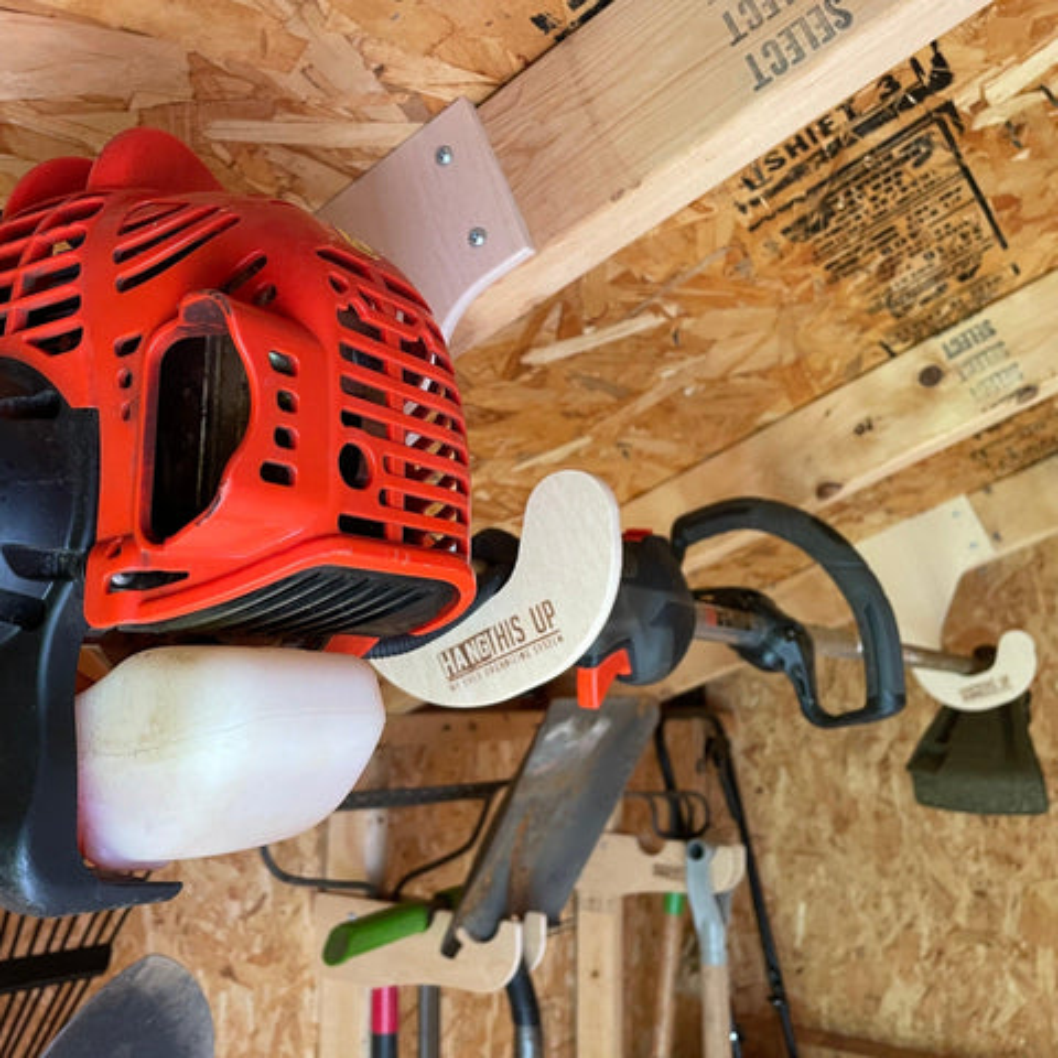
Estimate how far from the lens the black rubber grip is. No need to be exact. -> 113 cm
